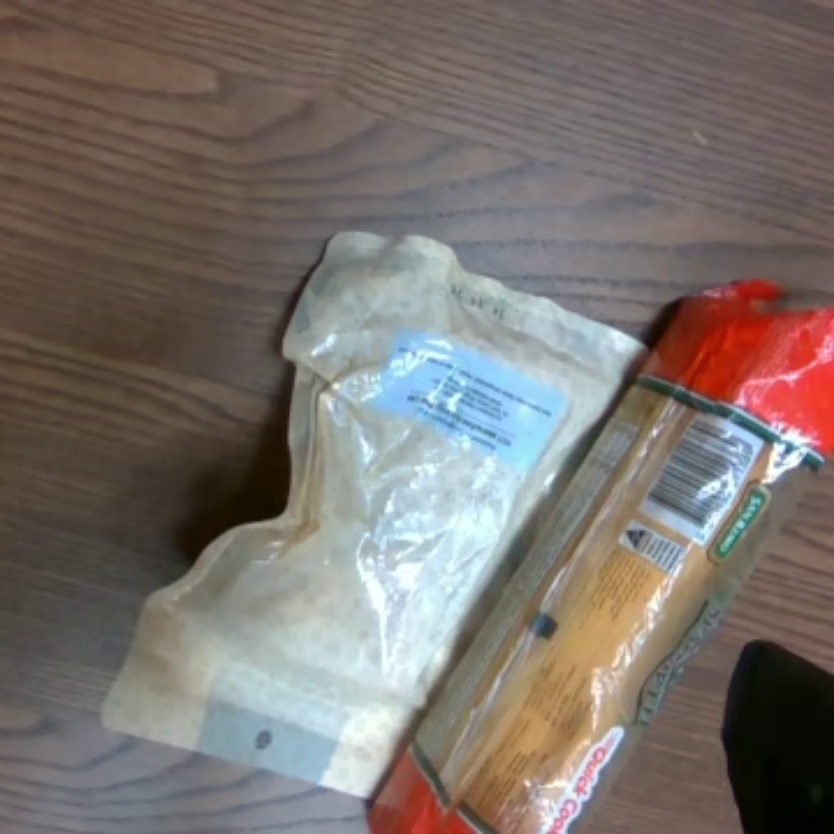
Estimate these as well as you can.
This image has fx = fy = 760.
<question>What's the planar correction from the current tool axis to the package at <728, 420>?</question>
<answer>5.9 inches to the right and 1.9 inches down.</answer>
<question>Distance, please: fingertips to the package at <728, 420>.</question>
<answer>About 9.2 inches.</answer>
